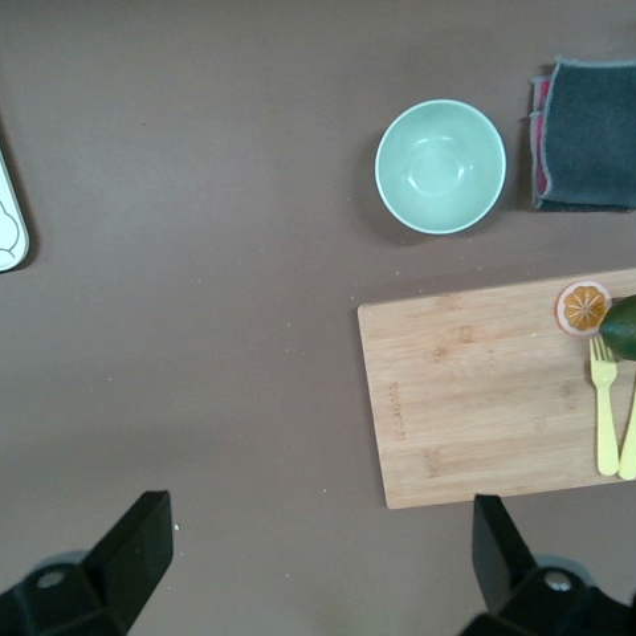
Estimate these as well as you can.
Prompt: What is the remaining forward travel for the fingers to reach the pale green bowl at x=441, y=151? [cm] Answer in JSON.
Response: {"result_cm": 36.3}

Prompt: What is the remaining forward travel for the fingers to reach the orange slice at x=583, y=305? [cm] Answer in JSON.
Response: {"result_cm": 37.0}

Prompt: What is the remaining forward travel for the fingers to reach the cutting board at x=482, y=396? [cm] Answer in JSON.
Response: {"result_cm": 38.7}

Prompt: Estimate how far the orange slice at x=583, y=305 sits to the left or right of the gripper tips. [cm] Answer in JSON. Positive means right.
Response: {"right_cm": 24.5}

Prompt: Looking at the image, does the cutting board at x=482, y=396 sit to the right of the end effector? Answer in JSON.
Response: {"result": true}

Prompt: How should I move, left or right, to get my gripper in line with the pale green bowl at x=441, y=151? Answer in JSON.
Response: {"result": "right"}

